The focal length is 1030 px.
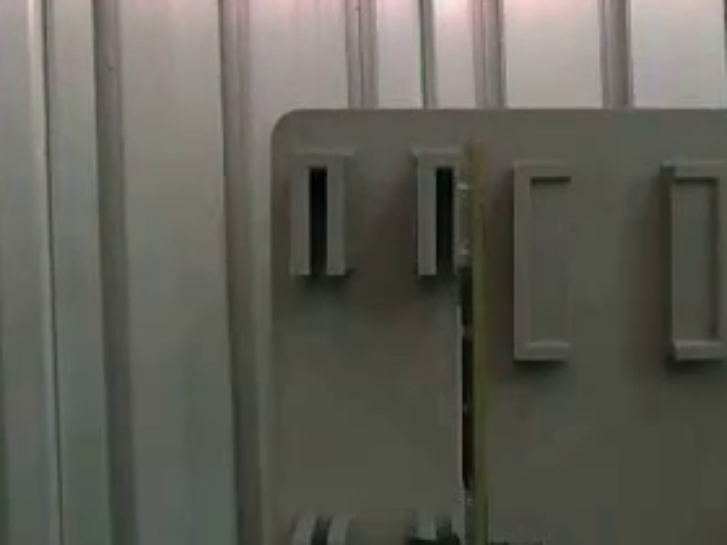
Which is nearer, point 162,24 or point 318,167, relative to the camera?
point 318,167

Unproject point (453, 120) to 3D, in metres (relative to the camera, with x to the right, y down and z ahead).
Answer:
(0.027, -0.046, 0.310)

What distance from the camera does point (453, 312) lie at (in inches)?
12.34

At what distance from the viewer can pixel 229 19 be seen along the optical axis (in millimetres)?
324

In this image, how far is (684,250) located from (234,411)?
146mm

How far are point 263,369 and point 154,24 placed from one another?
11.3 centimetres

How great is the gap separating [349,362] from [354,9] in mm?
111

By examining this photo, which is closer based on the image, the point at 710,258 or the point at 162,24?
the point at 710,258

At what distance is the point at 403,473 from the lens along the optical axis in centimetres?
31.7

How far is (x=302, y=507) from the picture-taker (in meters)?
0.320

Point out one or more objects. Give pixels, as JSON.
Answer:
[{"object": "ram", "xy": [476, 362]}]

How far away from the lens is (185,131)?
0.323m

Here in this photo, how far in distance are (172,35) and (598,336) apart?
0.162 m

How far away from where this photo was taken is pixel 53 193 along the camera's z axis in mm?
326

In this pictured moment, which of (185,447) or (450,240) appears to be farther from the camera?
(185,447)

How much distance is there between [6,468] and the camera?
13.04 inches

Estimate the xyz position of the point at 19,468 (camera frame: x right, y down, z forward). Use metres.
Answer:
(-0.107, 0.061, 0.330)

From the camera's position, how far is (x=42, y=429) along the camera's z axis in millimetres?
330
